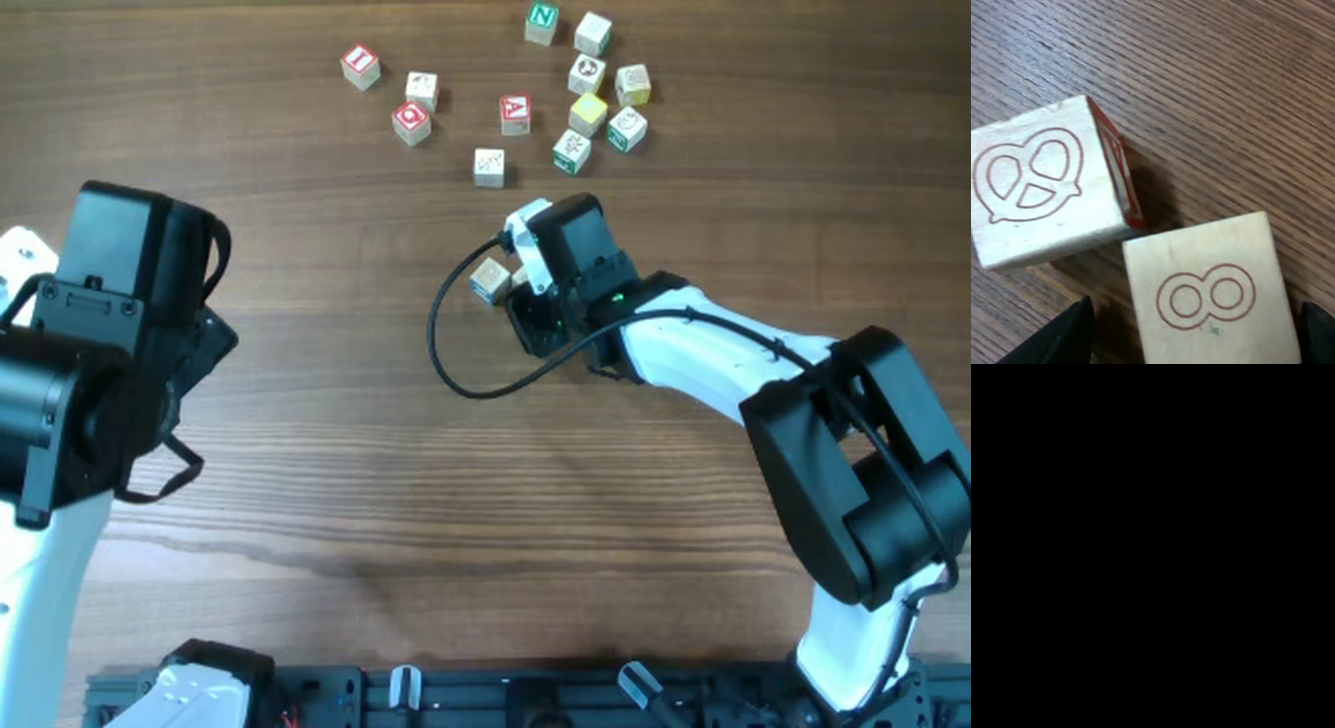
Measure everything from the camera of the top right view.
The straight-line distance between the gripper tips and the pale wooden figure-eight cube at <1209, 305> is 2.7 centimeters.
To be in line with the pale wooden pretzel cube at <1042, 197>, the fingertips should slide 3.1 centimeters left.
